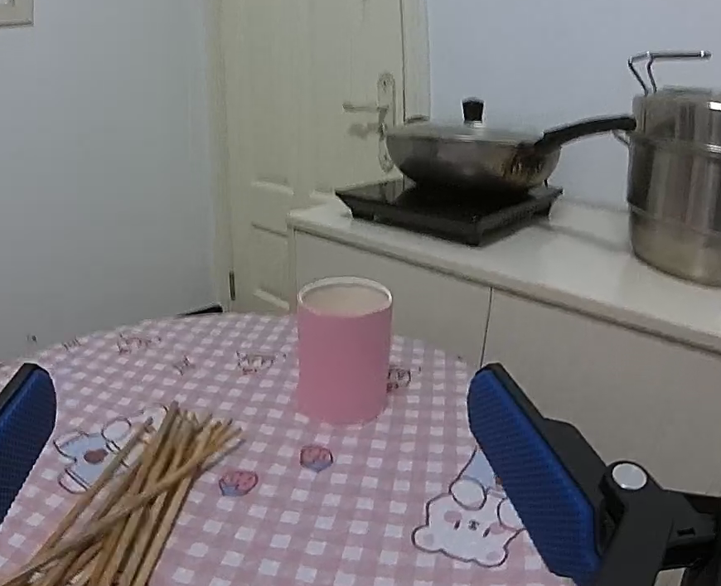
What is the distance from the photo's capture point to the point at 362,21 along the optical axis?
47.49 inches

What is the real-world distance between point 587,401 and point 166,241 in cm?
164.8

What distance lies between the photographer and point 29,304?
1.50 metres

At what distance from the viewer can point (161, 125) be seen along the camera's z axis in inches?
66.09

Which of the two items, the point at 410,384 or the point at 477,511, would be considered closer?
the point at 477,511

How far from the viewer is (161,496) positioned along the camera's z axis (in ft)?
1.06

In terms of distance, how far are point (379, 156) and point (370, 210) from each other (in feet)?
1.84

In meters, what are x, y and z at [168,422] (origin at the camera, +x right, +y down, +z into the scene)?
(-0.160, 0.115, 0.413)

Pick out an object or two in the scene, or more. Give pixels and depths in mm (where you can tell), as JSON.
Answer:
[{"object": "lidded wok", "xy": [469, 155], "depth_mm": 736}, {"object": "steel steamer pot", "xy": [709, 188]}]

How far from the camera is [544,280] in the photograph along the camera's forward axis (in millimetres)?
589

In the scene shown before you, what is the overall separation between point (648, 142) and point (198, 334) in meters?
0.64

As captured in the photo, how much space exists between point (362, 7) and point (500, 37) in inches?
16.38

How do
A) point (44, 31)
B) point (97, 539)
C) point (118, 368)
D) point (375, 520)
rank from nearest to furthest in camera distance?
point (97, 539), point (375, 520), point (118, 368), point (44, 31)

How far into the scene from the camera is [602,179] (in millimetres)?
938

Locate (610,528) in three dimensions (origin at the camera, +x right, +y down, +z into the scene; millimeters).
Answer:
(44, 40, 73)

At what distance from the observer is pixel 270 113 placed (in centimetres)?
157.5

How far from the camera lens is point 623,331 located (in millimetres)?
518

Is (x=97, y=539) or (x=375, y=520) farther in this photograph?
(x=375, y=520)
